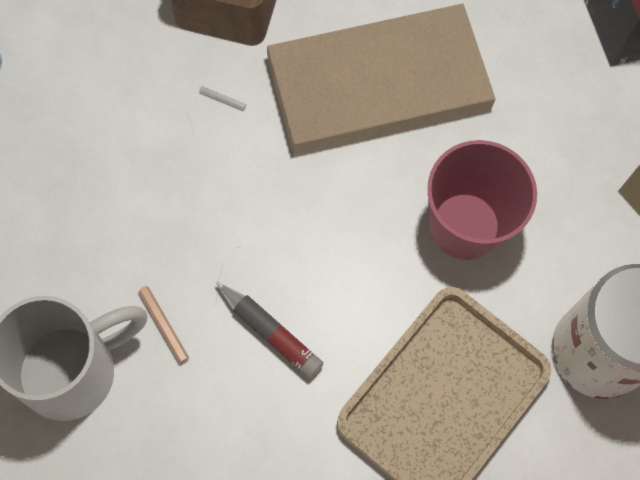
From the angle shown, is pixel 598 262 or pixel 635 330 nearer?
pixel 635 330

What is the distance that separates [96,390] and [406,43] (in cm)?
36.3

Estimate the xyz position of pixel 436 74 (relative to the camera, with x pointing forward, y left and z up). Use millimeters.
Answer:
(863, -92, 131)

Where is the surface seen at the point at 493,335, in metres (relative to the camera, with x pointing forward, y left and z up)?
(0.821, -0.131, -0.072)

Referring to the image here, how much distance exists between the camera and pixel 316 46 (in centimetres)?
86.7

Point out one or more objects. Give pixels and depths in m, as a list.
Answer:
- box [379, 79]: 0.860 m
- marker [272, 332]: 0.802 m

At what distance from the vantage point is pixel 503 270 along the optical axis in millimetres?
840

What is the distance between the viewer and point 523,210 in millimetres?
791

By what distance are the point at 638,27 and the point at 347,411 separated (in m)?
0.368

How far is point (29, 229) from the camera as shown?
83.9cm

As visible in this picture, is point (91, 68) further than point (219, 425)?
Yes

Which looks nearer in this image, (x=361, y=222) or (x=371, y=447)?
(x=371, y=447)

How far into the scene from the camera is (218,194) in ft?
2.797

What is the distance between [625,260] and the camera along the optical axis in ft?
2.775

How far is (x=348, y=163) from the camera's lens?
0.864 m

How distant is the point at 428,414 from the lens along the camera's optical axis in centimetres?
80.1

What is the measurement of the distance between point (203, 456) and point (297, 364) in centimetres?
9.5

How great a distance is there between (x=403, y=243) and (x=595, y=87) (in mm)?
211
